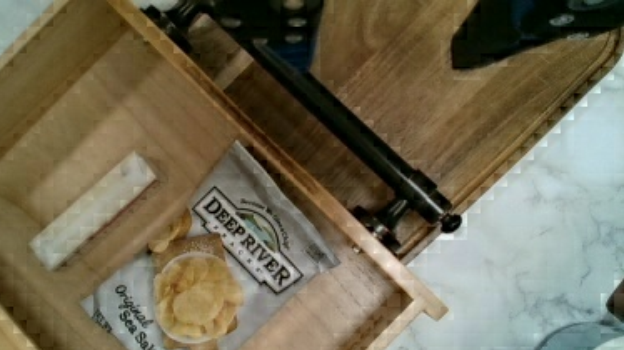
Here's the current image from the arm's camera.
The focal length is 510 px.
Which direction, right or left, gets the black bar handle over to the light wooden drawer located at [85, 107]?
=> left
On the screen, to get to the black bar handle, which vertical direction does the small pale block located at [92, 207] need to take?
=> up
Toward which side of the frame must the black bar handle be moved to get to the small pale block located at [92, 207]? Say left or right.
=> left
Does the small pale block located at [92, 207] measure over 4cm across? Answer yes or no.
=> No.
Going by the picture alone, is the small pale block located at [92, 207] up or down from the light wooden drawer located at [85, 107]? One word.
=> down
